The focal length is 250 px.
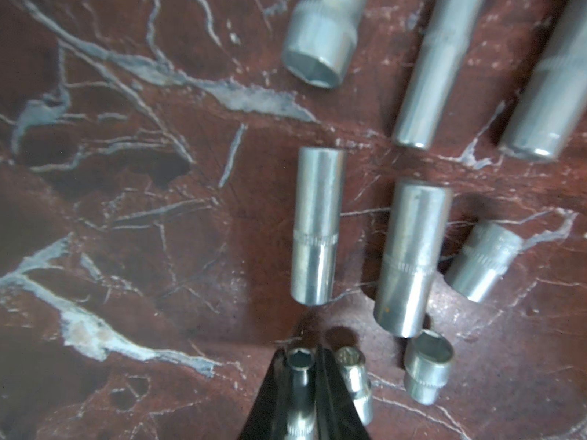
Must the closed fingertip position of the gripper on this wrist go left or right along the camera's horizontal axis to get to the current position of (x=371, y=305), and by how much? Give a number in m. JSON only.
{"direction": "right", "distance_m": 0.027}

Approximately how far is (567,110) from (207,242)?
0.116m

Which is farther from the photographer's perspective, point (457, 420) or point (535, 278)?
point (457, 420)

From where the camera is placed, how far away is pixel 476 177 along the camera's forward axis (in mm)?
82

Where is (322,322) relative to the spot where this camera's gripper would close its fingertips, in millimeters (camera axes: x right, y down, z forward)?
(8, -11, 5)

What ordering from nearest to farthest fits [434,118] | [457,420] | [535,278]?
[434,118]
[535,278]
[457,420]

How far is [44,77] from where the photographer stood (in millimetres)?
81

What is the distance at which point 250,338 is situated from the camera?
104 millimetres

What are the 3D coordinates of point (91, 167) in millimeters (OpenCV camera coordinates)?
(-70, -17, 88)

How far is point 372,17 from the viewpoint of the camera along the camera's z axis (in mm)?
72

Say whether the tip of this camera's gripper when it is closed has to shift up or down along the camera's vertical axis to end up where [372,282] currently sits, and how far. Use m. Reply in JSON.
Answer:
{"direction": "up", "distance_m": 0.027}

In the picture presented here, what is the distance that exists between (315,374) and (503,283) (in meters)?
0.078

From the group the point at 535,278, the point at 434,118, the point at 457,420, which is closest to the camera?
the point at 434,118

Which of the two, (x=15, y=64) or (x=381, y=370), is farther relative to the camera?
(x=381, y=370)

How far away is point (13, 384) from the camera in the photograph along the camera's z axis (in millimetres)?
116

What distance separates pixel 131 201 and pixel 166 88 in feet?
0.127

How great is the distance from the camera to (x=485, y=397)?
0.352 ft

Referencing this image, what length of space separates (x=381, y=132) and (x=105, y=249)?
10.8 cm

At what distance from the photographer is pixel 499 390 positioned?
0.106 metres

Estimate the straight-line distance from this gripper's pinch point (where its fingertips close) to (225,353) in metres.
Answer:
0.034

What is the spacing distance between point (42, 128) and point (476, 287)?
153mm

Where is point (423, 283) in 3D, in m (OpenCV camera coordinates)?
(0.042, 0.019, 0.078)

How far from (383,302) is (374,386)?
0.162 feet

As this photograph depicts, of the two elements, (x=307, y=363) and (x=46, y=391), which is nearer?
(x=307, y=363)

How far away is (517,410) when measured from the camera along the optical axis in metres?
0.108

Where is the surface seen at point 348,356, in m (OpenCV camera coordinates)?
(0.022, 0.051, 0.098)

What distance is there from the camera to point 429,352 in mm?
88
